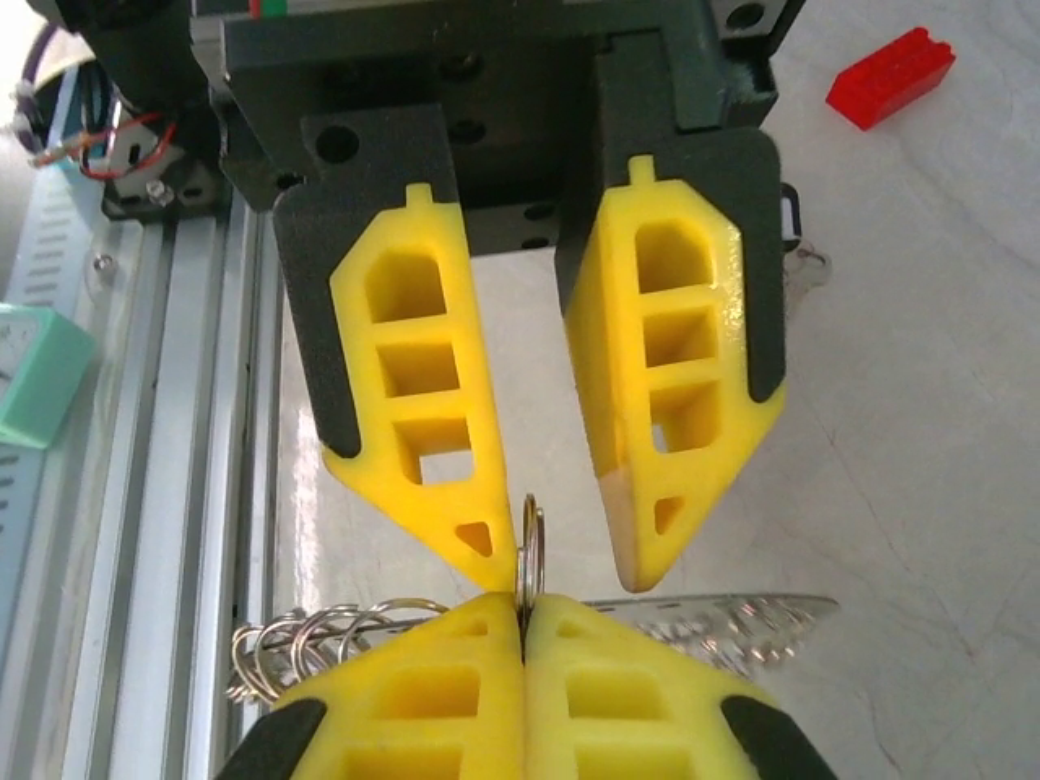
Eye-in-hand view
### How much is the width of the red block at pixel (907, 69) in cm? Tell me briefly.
To fit around the red block at pixel (907, 69), the fingers should spread 3.4 cm.

